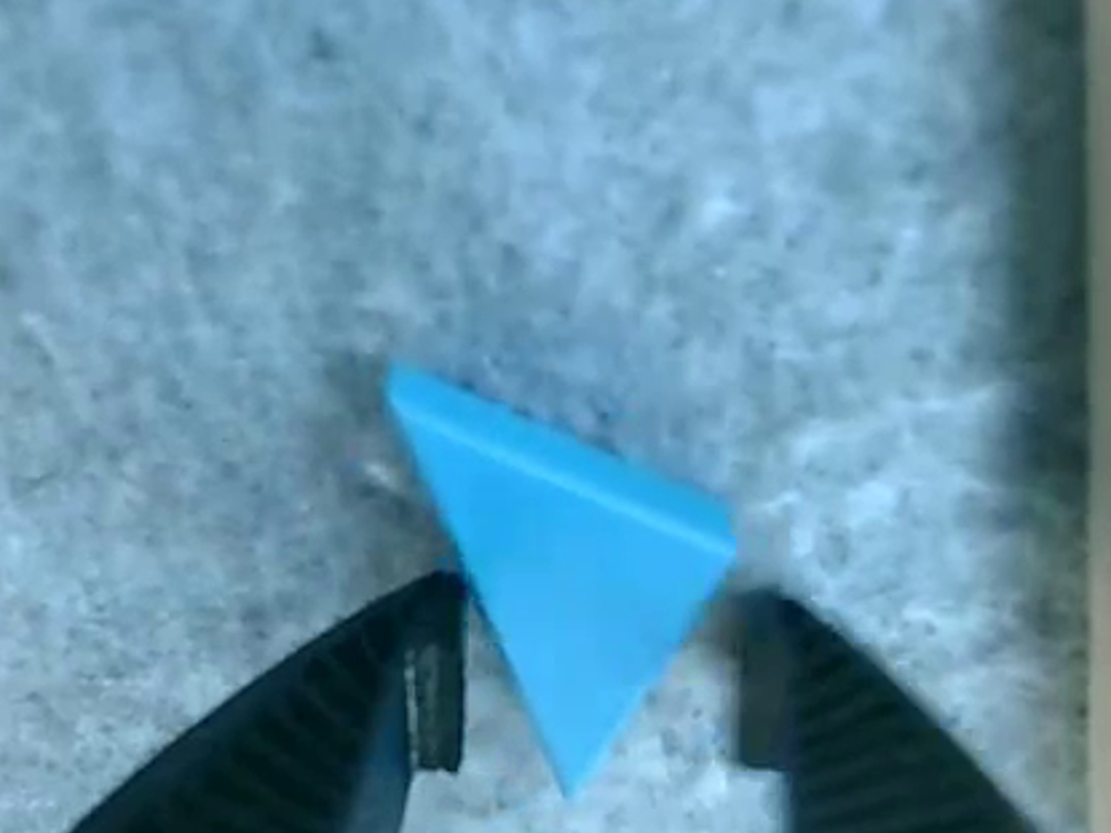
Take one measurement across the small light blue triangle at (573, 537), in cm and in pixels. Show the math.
Physical size ≈ 2.1 cm
Endpoints: (473, 584), (687, 486)
Size in pixels = √((687 − 473)² + (584 − 486)²) = 235 px
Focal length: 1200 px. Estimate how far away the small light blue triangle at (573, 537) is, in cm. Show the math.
Distance = focal length × physical size ÷ size in pixels = 1200 × 2.1 ÷ 235 = 10.7 cm
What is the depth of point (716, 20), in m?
0.094
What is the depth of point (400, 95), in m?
0.097
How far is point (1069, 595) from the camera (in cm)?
11.6
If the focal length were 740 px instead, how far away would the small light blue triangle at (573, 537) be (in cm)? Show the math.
Distance = focal length × physical size ÷ size in pixels = 740 × 2.1 ÷ 235 = 6.6 cm
